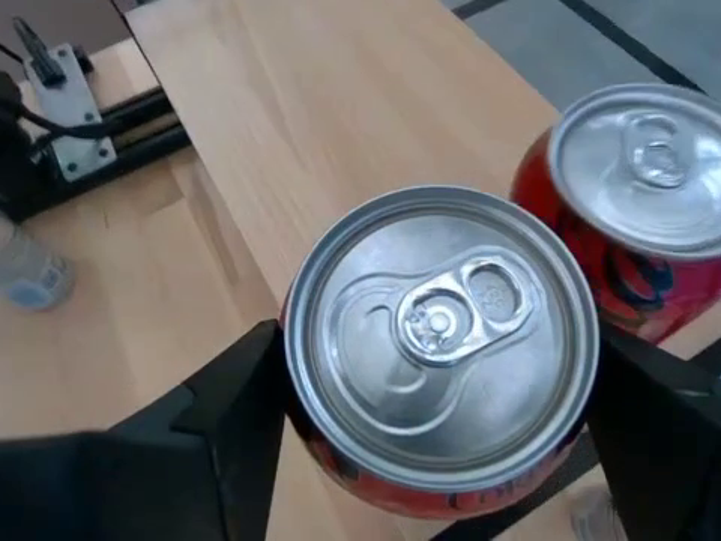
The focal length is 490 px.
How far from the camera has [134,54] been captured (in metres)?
0.552

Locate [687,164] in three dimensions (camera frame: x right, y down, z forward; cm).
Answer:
(7.9, -2.6, 11.4)

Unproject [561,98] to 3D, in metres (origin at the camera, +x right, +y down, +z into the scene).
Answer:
(0.647, -0.554, 1.541)

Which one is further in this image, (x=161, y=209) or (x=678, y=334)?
(x=161, y=209)

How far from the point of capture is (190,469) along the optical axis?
62 millimetres

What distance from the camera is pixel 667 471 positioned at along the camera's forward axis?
7.4 cm

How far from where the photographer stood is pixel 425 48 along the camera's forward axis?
1.046 feet

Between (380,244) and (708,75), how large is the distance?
1955 millimetres

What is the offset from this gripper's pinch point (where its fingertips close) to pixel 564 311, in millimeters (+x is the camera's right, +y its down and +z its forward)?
(21, -11, -22)

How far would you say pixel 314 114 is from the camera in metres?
0.300

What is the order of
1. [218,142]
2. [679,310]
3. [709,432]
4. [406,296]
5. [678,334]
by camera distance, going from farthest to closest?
1. [218,142]
2. [678,334]
3. [679,310]
4. [406,296]
5. [709,432]

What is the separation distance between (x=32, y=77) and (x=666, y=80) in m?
1.747

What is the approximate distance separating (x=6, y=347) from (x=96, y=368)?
0.084 metres

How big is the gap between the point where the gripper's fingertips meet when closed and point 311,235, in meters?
0.161

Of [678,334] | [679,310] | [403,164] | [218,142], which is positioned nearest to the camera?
[679,310]

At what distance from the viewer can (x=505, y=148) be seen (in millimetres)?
275

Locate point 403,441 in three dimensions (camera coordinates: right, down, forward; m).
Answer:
(0.007, 0.028, 0.079)

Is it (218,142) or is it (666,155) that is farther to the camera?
(218,142)

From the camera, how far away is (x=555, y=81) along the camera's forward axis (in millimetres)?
1580

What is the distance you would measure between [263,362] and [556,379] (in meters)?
0.051

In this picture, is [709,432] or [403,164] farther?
[403,164]

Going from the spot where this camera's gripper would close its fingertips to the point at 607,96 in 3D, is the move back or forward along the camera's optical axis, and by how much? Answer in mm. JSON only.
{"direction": "forward", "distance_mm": 20}

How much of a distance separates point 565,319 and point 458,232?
0.025 meters

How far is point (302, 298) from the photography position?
89mm

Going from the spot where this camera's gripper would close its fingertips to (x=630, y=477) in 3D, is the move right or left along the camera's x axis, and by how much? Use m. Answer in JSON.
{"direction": "right", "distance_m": 0.031}

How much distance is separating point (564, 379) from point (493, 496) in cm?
2.3

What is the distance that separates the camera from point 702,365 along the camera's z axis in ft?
0.589
